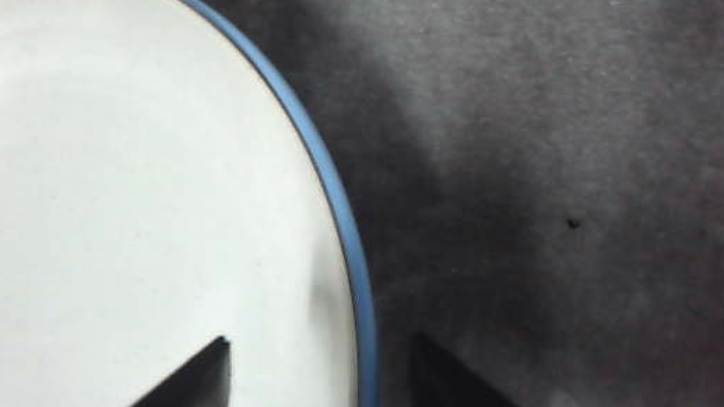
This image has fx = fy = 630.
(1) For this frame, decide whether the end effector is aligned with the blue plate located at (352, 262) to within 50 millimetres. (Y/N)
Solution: Y.
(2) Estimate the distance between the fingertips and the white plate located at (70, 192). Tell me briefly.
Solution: 94 millimetres away.
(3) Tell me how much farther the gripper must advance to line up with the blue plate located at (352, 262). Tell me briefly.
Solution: Approx. 5 millimetres.
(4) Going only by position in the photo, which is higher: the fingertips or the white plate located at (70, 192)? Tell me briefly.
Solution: The white plate located at (70, 192) is higher in the photo.
